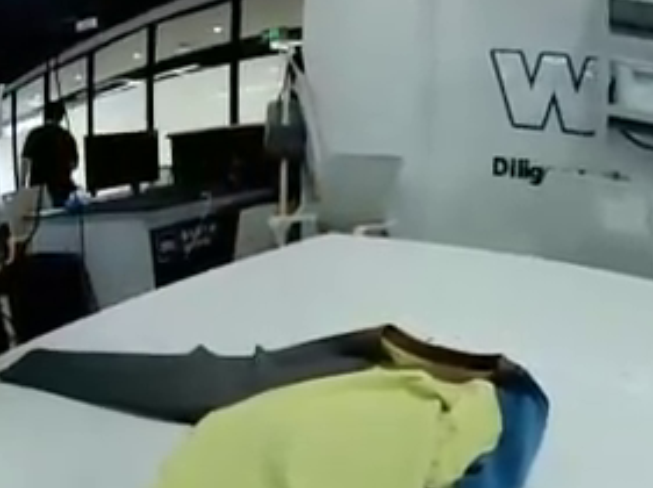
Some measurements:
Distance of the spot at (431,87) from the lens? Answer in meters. 2.68 metres.
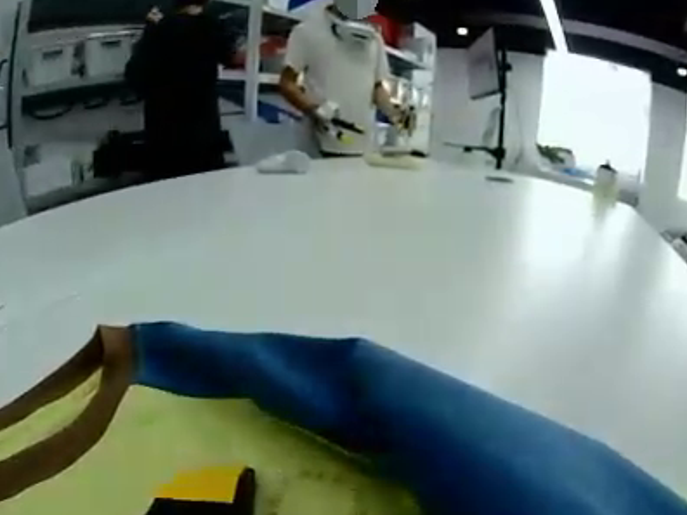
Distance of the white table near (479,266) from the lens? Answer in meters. 0.33 metres.
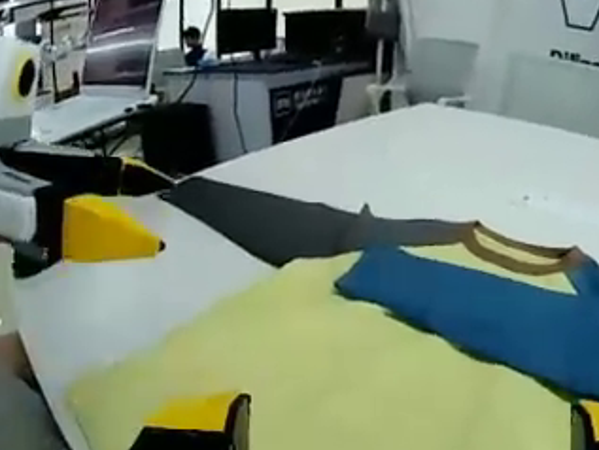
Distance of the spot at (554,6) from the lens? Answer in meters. 1.91 metres.
